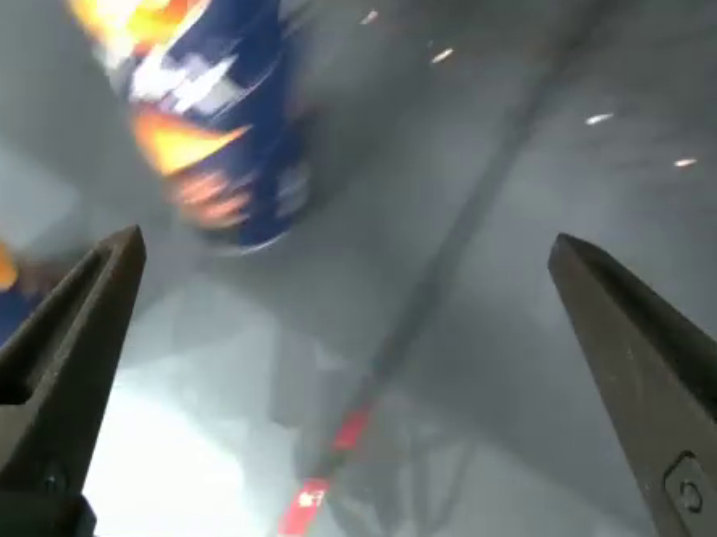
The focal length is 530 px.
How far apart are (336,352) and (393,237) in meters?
0.066

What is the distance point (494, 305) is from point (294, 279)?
0.097 meters

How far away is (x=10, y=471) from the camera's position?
0.205 ft

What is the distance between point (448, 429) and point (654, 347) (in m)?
0.162

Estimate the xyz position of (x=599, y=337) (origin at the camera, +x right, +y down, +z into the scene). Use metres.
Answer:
(0.045, 0.013, 0.105)

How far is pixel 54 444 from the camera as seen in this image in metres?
0.074

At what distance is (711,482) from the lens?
0.075 meters

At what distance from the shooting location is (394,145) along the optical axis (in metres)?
0.270

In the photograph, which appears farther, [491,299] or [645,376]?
[491,299]

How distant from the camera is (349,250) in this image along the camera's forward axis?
26.6 cm

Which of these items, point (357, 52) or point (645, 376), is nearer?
point (645, 376)

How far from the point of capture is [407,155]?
0.882 feet

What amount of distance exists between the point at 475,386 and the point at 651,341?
162 millimetres

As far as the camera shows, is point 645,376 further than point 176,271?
No

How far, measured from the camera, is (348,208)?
274mm

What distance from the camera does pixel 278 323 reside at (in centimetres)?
25.0

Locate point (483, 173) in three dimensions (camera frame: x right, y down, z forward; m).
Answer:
(0.061, -0.047, 0.269)

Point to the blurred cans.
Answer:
(204, 118)
